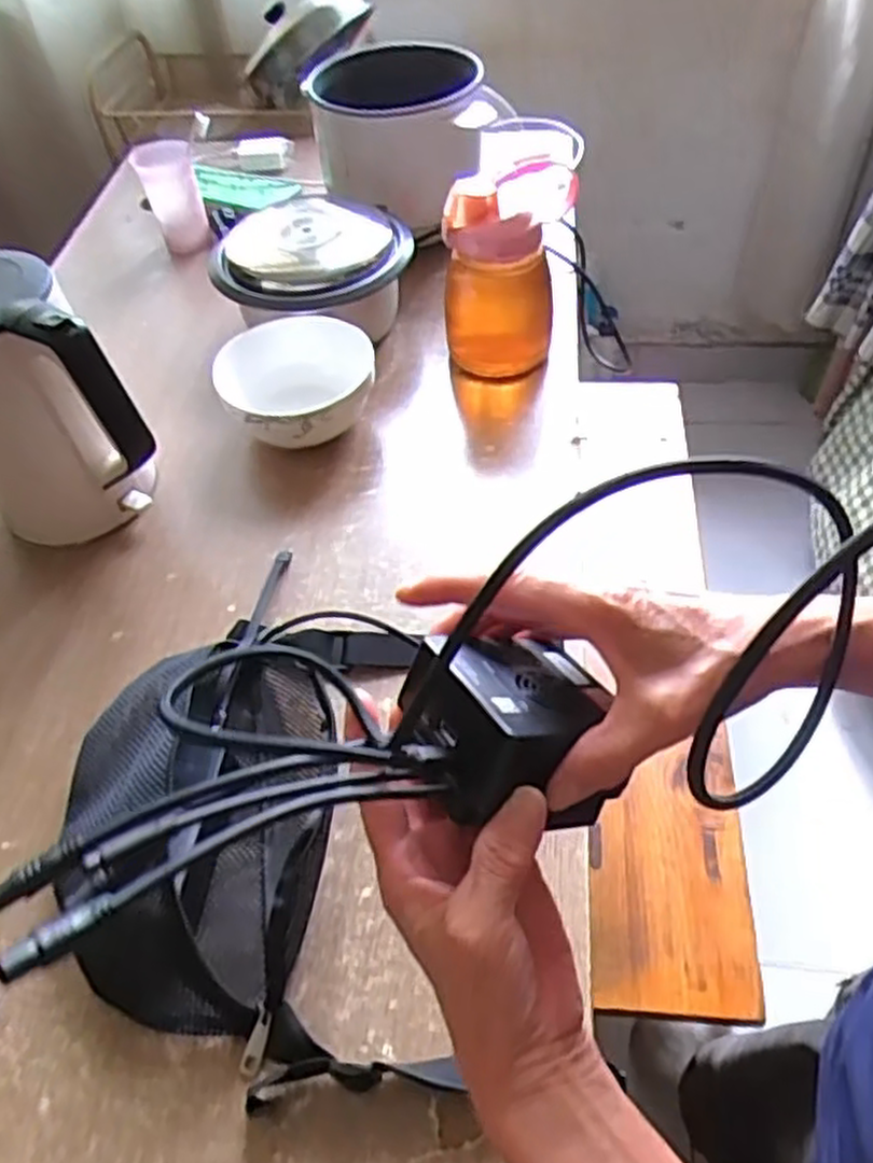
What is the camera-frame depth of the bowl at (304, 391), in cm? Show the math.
Edges: (211, 380), (374, 380)
Physical size across the view ≈ 16.3 cm
Size in pixels = 374 − 211 = 163 px
Focal length ≈ 820 px
Depth = focal length × physical size / size in pixels = 820 × 16.3 / 163 = 82.0 cm
